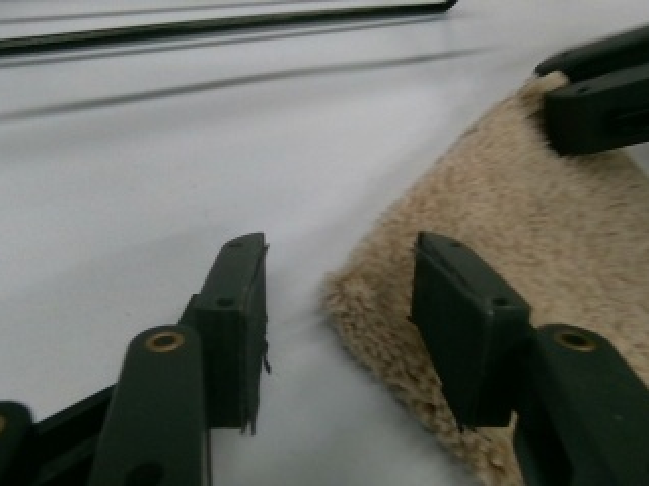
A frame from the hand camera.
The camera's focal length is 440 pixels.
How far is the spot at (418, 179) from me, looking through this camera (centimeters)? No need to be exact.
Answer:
14 centimeters
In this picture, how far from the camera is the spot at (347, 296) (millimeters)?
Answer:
107 millimeters
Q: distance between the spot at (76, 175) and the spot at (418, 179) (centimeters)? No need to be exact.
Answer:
10 centimeters
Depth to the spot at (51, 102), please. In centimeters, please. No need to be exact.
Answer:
13 centimeters
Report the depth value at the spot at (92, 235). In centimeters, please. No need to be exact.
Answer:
11 centimeters
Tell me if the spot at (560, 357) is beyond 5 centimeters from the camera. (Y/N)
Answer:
Y
